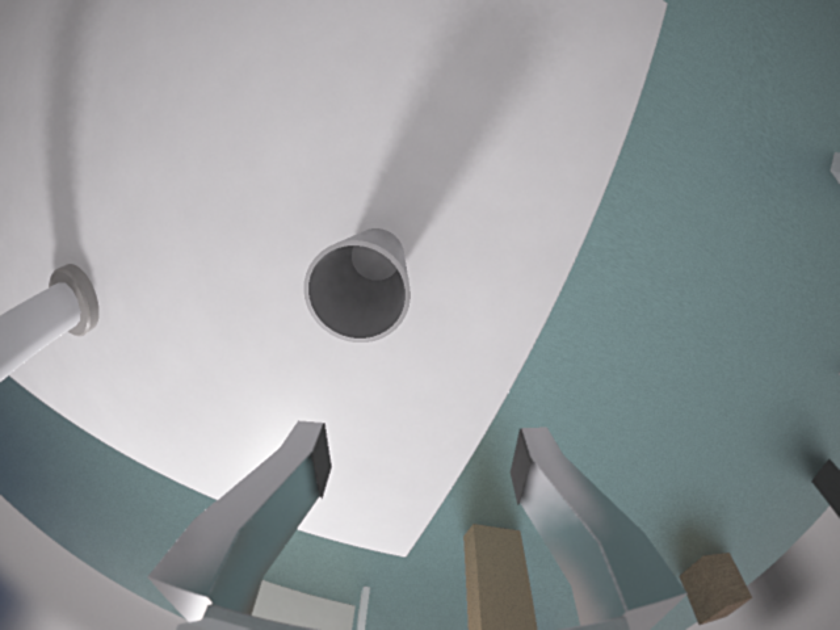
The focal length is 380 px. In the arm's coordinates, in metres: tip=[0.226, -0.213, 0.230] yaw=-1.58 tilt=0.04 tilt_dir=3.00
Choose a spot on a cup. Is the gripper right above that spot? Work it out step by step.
Cup: at (360, 286)
Spot straight below the gripper: (427, 276)
Gap right in the image ≈ -0.053 m
Gap up in the image ≈ -0.002 m
Image right, in the arm's axes = (cos(yaw), sin(yaw)) = (cos(-1.58), sin(-1.58)) = (-0.009, -1.000)
Image up, in the arm's axes = (-sin(yaw), cos(yaw)) = (1.000, -0.009)
Move = gap right · image right + gap up · image up = -0.053 · (-0.009, -1.000) + (-0.002) · (1.000, -0.009) = (-0.002, 0.053) m
New position = tip + move = (0.226, -0.213) + (-0.002, 0.053) = (0.224, -0.160) m
Distance to move = √((-0.002)² + 0.053²) = 0.053 m
Lined up (within 0.02 m)? 0.053 ≥ 0.02, so no
